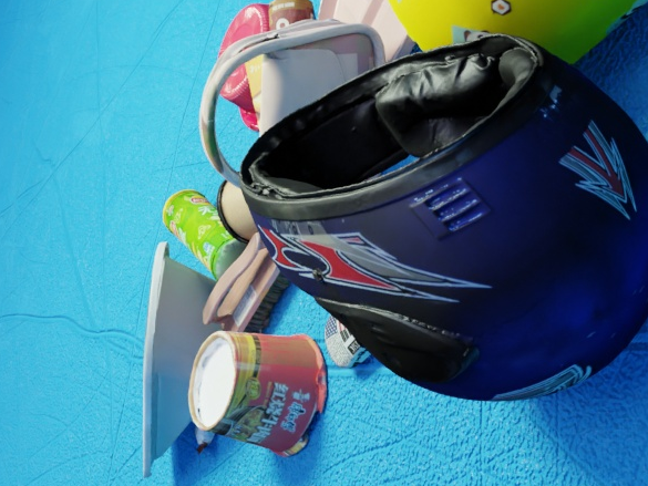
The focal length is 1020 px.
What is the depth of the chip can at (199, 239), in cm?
135.5
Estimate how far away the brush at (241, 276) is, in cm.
122.6
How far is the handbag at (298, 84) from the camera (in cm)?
105.1
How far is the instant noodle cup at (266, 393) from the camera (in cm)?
112.6
